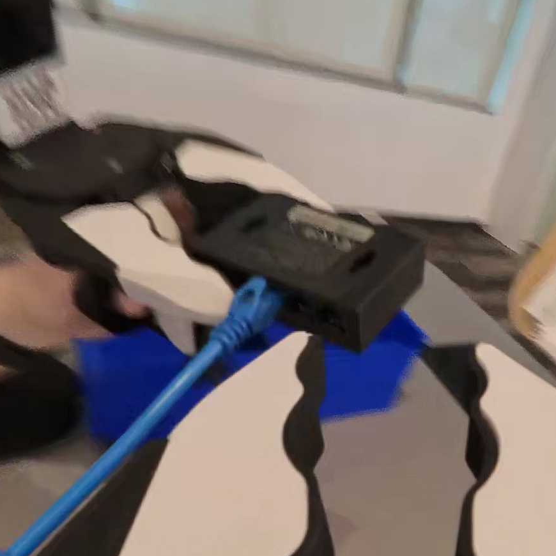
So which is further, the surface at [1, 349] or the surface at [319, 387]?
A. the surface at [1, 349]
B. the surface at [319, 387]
A
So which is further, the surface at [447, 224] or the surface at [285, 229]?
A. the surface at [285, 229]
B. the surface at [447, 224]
B
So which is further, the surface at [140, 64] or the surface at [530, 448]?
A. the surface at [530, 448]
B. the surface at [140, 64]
B
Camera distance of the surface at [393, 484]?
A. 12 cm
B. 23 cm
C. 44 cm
C
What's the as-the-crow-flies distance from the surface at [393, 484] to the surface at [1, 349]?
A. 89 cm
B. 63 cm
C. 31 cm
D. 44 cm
C
